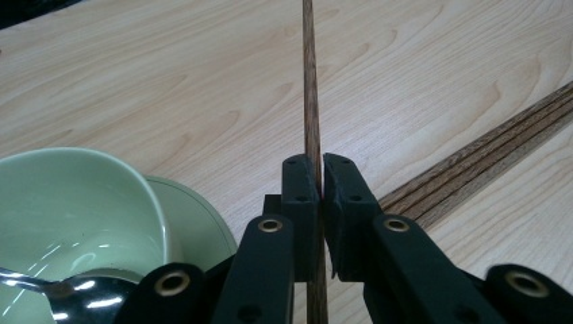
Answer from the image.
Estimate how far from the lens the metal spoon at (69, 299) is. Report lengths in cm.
13.1
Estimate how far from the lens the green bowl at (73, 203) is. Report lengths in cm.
14.9
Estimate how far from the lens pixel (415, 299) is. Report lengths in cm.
4.9
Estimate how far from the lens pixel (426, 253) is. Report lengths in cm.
5.9
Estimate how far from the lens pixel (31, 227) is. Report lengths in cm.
14.6
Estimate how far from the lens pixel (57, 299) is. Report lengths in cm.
13.1
